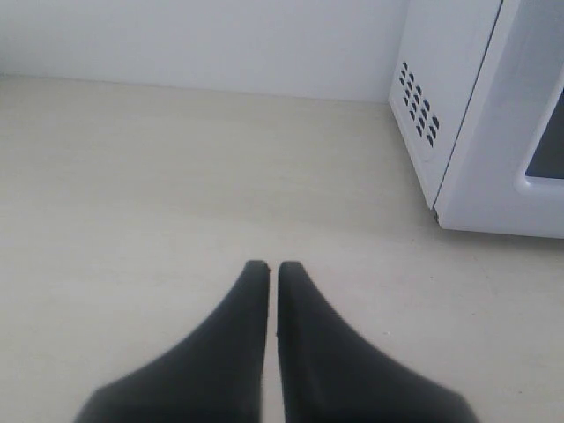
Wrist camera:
Estimate depth: the spot at (369, 15).
~58 cm
From where the camera sits, does the spot at (418, 212) lie nearer than the spot at (505, 369)? (yes/no)
no
For my depth test, please say which of the spot at (439, 102) and the spot at (299, 330) is the farther object.
the spot at (439, 102)
Pick the nearer of the spot at (207, 279) and the spot at (195, 218).
the spot at (207, 279)
For the log: distance between the spot at (369, 15) and the spot at (439, 102)?
~22 cm
Please estimate how far the spot at (505, 369) lies from the spot at (418, 212).
~18 cm
What is the Euclidean distance between the spot at (195, 218) and the spot at (299, 330)?
~36 cm
